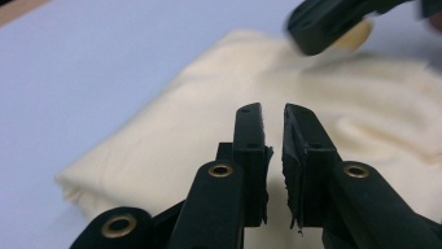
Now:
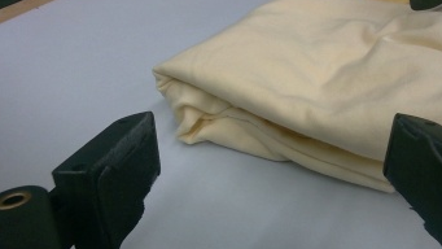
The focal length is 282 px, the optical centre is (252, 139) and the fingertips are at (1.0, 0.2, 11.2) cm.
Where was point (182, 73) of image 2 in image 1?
[89, 184]
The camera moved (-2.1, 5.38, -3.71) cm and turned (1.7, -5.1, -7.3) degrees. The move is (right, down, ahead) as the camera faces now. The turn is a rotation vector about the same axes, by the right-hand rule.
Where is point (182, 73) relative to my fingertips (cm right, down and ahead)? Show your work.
Same point in image 1: (89, 184)
Lens distortion: small
Corrected for the turn = (89, 184) rotated by (-1.7, 5.1, 7.3) degrees = (116, 172)
Parallax in y = 172 - 73 = 99 px
Pixels from centre = 172 - 139 = 33 px
Depth = (focal length × move down - pixels from centre × move ahead) / parallax = (282 × 5.38 - 33 × (-3.71)) / 99 = (1517.16 - (-122.43)) / 99 = 1639.59 / 99 = 16.6 cm
Right of the camera = (x - centre x) × depth / focal length = (182 - 252) × 16.6 / 282 = -4.1 cm
Down from the camera = (y - centre y) × depth / focal length = (73 - 139) × 16.6 / 282 = -3.9 cm
Offset = (right, down, depth) - fingertips = (-4.1, -3.9, 16.6) - (1.0, 0.2, 11.2) = (-5.1, -4.1, 5.4) cm
Between the fingers? no
